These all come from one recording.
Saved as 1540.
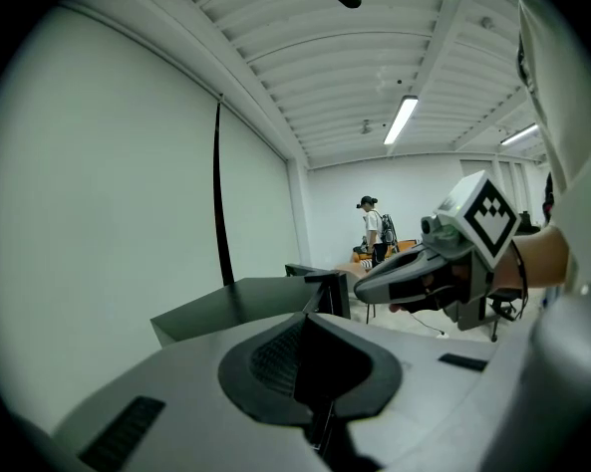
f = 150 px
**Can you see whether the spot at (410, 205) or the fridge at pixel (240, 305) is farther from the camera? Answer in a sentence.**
Of the spot at (410, 205) and the fridge at pixel (240, 305), the camera is farther from the spot at (410, 205).

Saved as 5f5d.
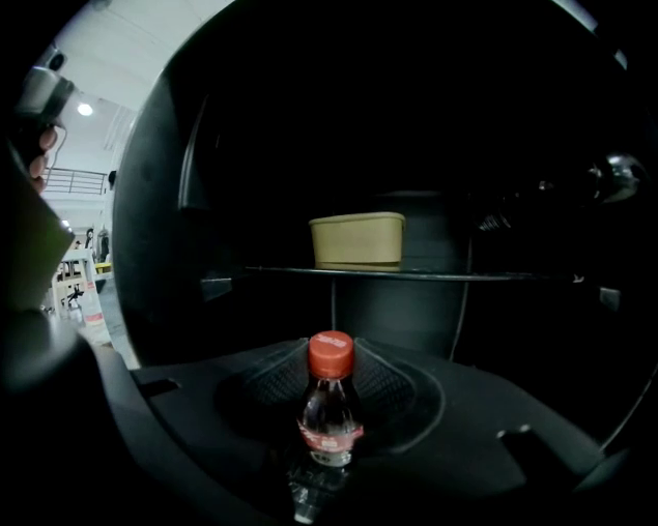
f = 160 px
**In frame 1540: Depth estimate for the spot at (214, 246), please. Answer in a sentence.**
The range from the camera to the spot at (214, 246) is 3.5 ft.

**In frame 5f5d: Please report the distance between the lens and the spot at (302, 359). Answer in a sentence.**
From where the picture was taken, the spot at (302, 359) is about 0.3 ft away.

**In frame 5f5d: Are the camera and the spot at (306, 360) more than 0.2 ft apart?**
Yes

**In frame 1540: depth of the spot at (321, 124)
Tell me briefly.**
The camera depth at the spot at (321, 124) is 7.3 ft.

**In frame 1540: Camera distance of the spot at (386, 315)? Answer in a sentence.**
The spot at (386, 315) has a depth from the camera of 5.4 ft.

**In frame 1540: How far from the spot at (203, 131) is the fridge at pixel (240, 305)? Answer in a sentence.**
The fridge at pixel (240, 305) and the spot at (203, 131) are 4.4 ft apart.

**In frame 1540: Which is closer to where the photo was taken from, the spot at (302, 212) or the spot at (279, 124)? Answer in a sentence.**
Weighing the spot at (302, 212) against the spot at (279, 124) for camera distance, the nearer is the spot at (279, 124).

